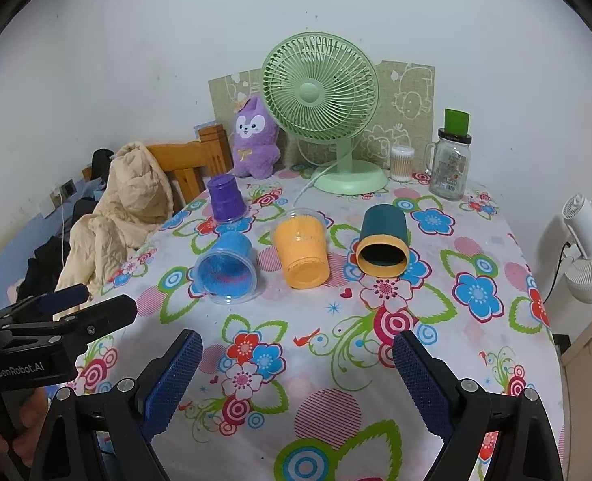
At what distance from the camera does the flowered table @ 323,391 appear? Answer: Maybe 198 mm.
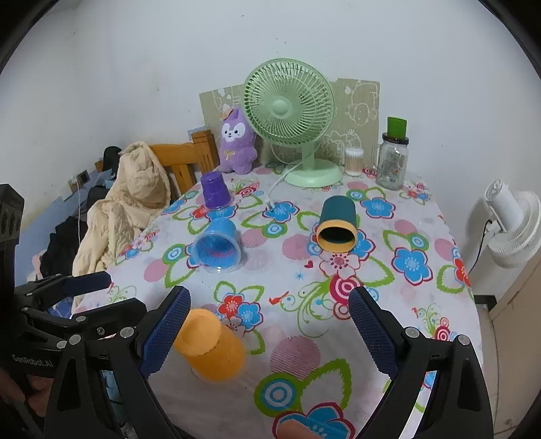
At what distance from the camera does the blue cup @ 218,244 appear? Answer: Maybe 375 mm.
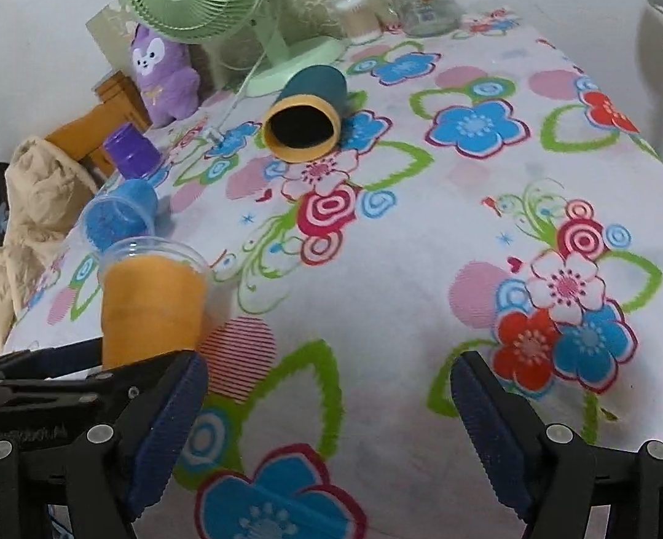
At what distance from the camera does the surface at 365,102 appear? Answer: Maybe 354 mm.
